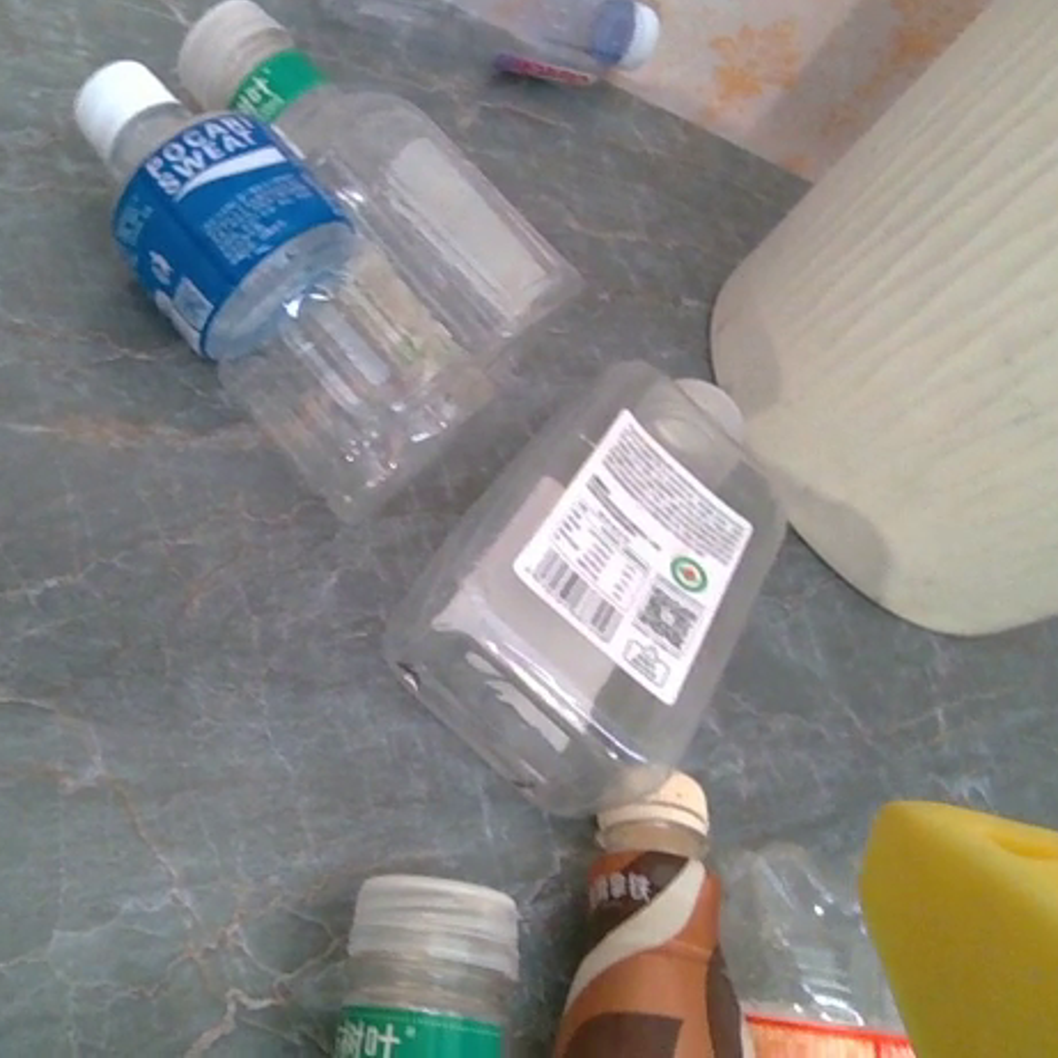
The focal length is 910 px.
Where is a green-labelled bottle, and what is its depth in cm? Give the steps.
Position in the image: (428, 978)
Endpoints: (344, 962), (517, 981)
Apparent size = √((517 − 344)² + (981 − 962)²) = 174 px
True size ≈ 4.0 cm
Depth = focal length × true size ÷ apparent size = 910 × 4.0 ÷ 174 = 20.9 cm
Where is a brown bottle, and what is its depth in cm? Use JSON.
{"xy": [643, 944], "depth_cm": 23.4}
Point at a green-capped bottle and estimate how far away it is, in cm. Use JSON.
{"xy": [414, 209], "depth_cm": 30.1}
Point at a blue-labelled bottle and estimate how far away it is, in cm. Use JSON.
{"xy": [221, 232], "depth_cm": 25.4}
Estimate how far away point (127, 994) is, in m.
0.21
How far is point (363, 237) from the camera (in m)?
0.28
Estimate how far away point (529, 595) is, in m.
0.25
